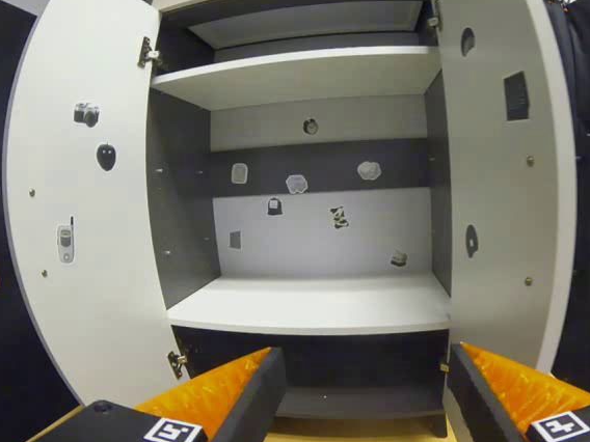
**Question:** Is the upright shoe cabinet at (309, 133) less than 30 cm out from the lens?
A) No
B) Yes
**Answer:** A

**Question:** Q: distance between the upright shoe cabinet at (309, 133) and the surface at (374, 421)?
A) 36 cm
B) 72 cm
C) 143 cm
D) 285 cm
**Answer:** B

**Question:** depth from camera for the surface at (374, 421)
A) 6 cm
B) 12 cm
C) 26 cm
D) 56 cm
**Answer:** D

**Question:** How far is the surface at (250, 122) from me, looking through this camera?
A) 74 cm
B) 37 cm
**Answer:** A

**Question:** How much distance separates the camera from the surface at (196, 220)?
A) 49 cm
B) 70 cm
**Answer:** B

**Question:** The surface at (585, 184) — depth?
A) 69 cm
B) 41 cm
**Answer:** A

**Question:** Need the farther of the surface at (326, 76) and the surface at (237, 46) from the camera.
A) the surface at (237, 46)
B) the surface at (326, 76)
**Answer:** A

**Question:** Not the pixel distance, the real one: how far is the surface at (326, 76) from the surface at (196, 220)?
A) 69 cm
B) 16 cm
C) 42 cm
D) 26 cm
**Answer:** C

